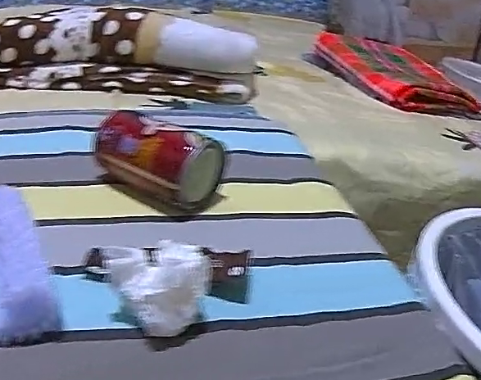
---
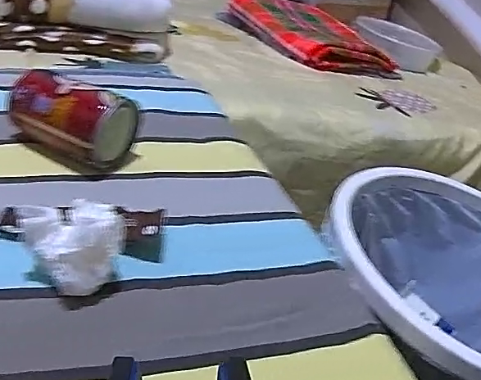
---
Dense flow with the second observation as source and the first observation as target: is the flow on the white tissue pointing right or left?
right
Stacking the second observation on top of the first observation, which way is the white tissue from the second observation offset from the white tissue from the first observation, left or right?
left
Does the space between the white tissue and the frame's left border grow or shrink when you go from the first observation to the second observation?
shrink
